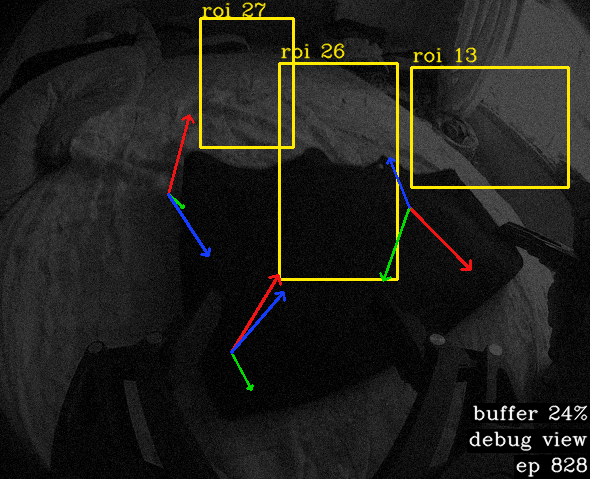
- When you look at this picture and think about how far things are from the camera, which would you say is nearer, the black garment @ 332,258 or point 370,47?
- The black garment @ 332,258 sits closer.
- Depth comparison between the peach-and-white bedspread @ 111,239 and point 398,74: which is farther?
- Looks like point 398,74.
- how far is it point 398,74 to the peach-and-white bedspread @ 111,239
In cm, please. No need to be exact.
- About 188 cm, straight-line.
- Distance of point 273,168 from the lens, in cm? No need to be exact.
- I'd say 24 cm.
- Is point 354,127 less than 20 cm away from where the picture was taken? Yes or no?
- No.
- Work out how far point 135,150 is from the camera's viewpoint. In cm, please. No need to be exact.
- Roughly 26 cm.
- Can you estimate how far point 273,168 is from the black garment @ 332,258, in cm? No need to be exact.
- Around 12 cm, point to point.
